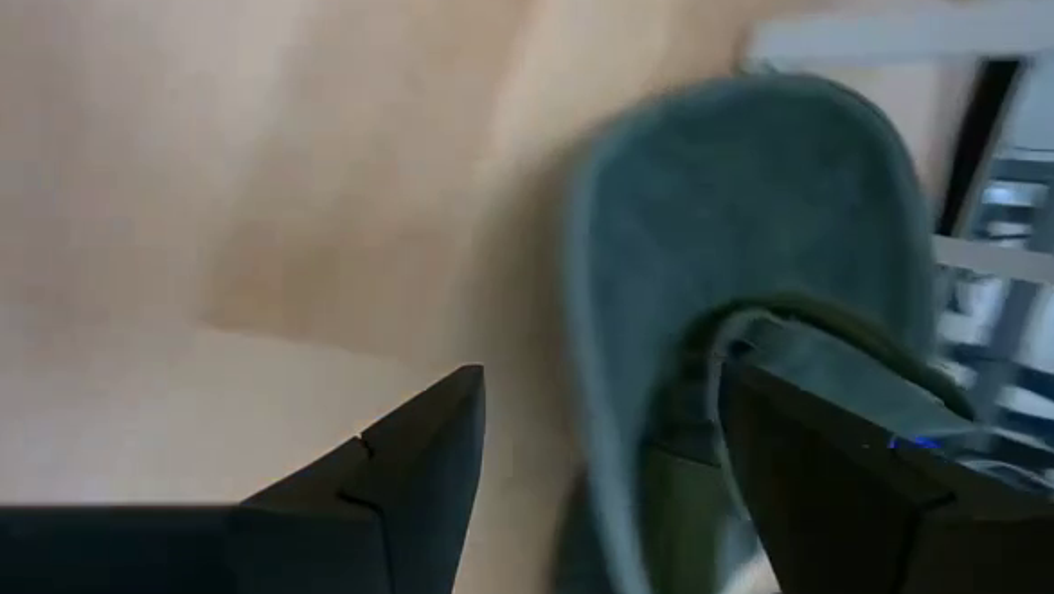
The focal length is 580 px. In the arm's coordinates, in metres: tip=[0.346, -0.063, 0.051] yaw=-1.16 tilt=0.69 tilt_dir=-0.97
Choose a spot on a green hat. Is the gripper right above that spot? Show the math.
Green hat: at (747, 301)
Spot straight below the gripper: (437, 312)
Error right in the image ≈ 0.116 m
Error up in the image ≈ -0.012 m
Image right, in the arm's axes = (cos(yaw), sin(yaw)) = (cos(-1.16), sin(-1.16)) = (0.399, -0.917)
Image up, in the arm's axes = (-sin(yaw), cos(yaw)) = (0.917, 0.399)
Move = error right × image right + error up × image up = 0.116 × (0.399, -0.917) + (-0.012) × (0.917, 0.399) = (0.035, -0.111) m
Goal = tip + move = (0.346, -0.063) + (0.035, -0.111) = (0.381, -0.174) m
Distance to move = √(0.035² + (-0.111)²) = 0.116 m
Lined up (within 0.02 m)? 0.116 ≥ 0.02, so no
